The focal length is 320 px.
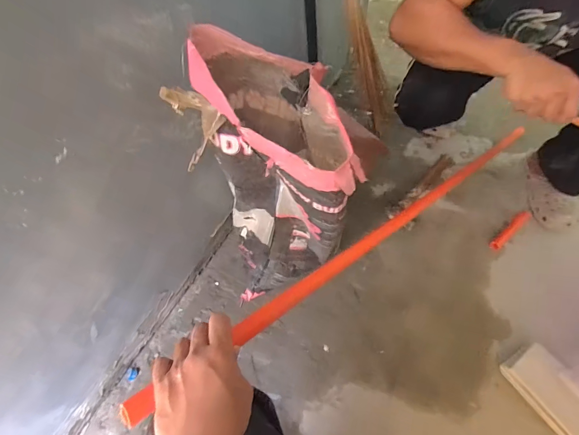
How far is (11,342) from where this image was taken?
1.528 ft

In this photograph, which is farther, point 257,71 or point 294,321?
point 294,321

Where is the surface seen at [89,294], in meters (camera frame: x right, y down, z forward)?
(-0.354, 0.137, 0.559)

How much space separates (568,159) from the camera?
2.517 ft

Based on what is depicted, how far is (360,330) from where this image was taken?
75.0 cm

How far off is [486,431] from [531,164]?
0.728 metres

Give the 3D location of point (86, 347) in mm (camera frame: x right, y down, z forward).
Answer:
(-386, 247, 601)

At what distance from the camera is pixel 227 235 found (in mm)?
901

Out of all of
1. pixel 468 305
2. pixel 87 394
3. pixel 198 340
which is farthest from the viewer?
pixel 468 305

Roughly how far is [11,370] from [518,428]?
0.919 metres

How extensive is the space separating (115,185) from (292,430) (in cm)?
59.5

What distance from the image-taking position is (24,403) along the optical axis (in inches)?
20.69

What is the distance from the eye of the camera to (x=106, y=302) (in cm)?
60.3

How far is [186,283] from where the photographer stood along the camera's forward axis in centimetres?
81.5

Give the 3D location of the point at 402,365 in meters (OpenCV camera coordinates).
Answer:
(0.250, 0.330, 0.704)

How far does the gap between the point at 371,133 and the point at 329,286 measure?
0.526 meters

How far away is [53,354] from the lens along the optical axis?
0.540 m

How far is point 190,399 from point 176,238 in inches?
19.15

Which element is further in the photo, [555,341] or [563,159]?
[563,159]

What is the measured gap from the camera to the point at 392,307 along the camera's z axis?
775 mm

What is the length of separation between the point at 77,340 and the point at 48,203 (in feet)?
0.920

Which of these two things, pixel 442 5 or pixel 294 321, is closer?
pixel 442 5

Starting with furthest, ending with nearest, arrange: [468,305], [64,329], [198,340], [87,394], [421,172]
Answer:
[421,172], [468,305], [87,394], [64,329], [198,340]
